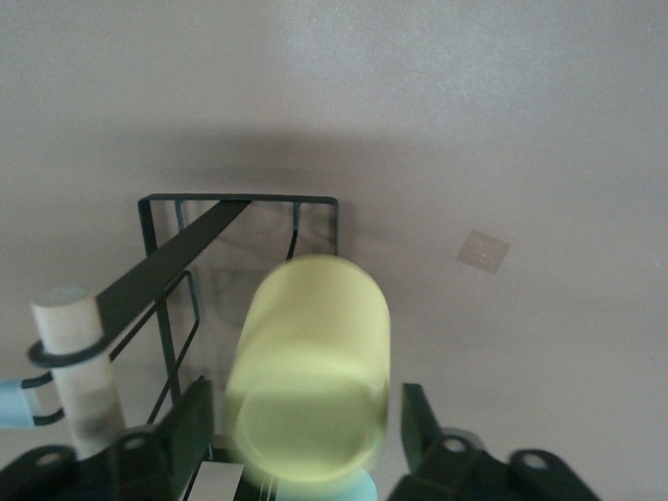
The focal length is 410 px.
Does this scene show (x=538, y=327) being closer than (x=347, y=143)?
No

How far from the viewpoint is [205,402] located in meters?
0.145

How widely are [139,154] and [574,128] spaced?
0.894ft

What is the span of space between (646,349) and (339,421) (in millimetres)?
272

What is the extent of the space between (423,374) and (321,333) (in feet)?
0.630

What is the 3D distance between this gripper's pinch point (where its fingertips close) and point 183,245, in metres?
0.085

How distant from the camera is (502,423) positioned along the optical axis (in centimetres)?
32.2

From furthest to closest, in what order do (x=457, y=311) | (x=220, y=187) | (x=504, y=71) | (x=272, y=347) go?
(x=457, y=311) > (x=220, y=187) > (x=504, y=71) > (x=272, y=347)

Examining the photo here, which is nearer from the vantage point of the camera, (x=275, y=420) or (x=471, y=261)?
(x=275, y=420)

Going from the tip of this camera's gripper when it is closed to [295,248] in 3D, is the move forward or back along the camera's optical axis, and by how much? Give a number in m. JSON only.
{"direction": "forward", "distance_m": 0.112}

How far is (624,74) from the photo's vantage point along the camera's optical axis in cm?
23.0

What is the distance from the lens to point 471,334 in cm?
29.5

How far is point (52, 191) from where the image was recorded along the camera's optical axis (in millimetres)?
273

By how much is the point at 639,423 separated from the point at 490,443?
0.377 ft

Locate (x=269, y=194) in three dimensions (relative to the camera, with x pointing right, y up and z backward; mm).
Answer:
(-44, 38, -266)

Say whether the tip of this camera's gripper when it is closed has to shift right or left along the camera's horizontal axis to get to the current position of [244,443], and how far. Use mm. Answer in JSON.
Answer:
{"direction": "left", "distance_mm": 22}

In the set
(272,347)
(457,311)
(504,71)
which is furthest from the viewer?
(457,311)

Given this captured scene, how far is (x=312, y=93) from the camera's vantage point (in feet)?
0.795

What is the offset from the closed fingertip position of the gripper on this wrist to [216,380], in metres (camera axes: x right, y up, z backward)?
(-0.085, -0.043, -0.159)

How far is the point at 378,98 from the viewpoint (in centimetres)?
24.2

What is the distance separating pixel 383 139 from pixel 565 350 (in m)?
0.204

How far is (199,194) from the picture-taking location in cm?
26.6

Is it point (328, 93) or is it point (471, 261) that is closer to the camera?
point (328, 93)

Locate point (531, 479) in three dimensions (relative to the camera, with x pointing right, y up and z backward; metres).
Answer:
(0.047, -0.054, -0.096)

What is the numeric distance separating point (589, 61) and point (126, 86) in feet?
0.898

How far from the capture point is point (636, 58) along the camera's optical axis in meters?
0.227

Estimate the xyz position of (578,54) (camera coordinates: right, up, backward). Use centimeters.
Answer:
(13.8, 11.2, -22.7)
